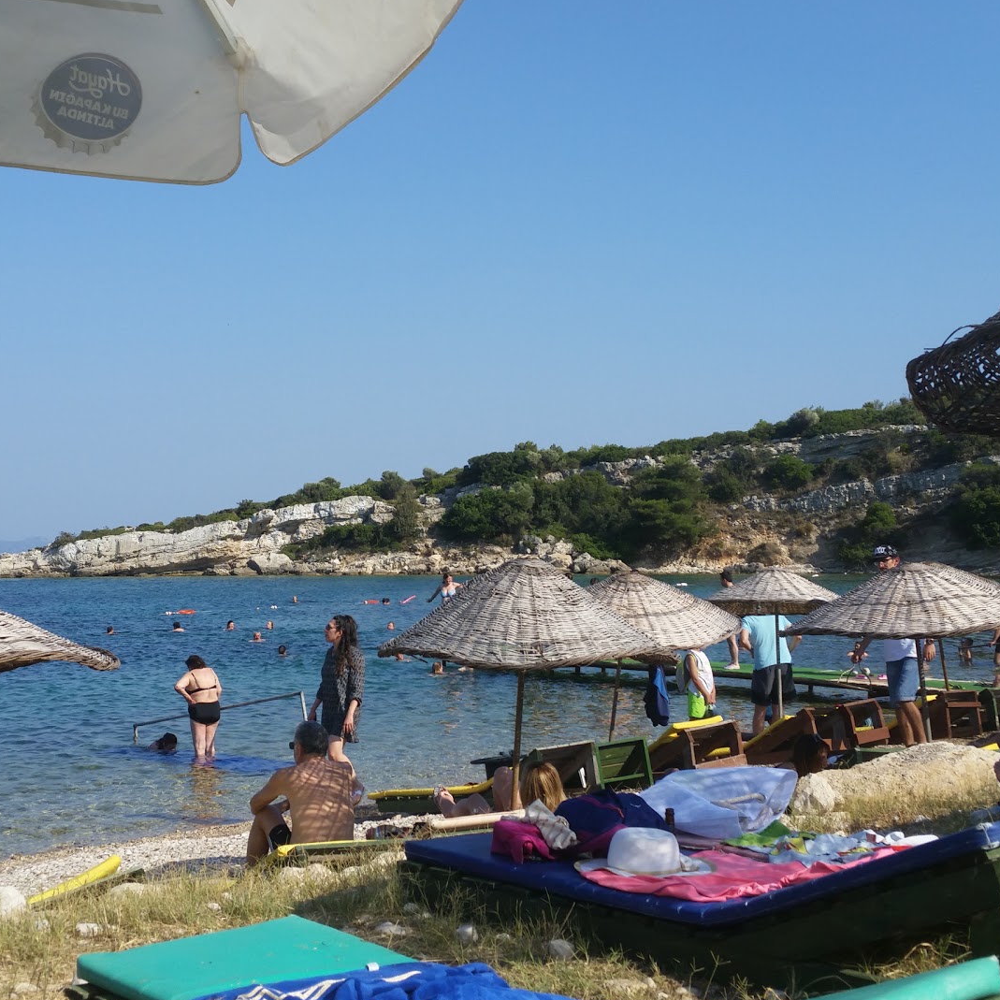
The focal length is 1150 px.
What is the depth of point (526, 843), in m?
4.957
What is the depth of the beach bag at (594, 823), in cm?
496.1
